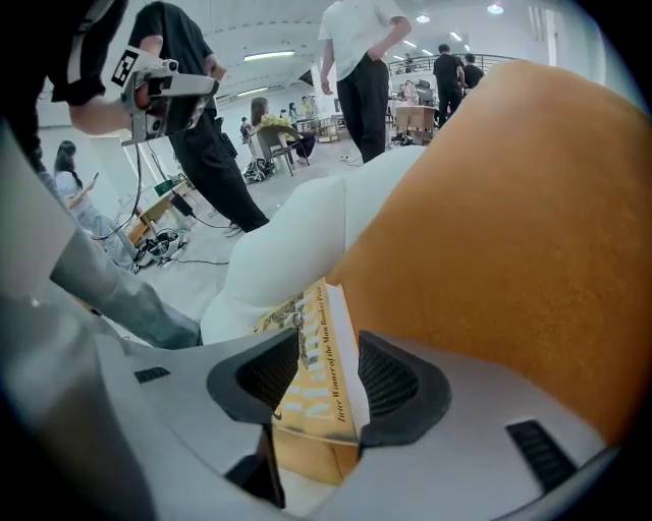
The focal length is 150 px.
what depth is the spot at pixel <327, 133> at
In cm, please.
379.8 centimetres
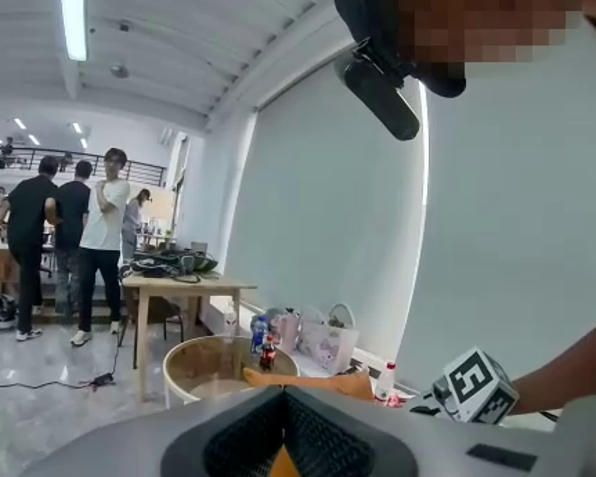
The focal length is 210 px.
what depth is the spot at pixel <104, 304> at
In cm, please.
175.9 centimetres
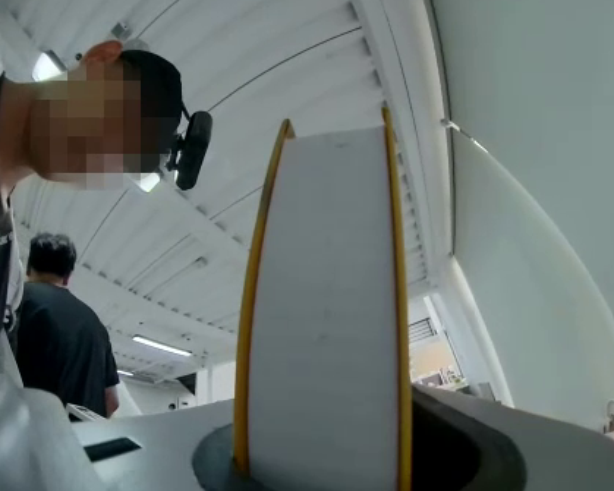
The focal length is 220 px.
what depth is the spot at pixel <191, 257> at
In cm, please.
249.1 centimetres
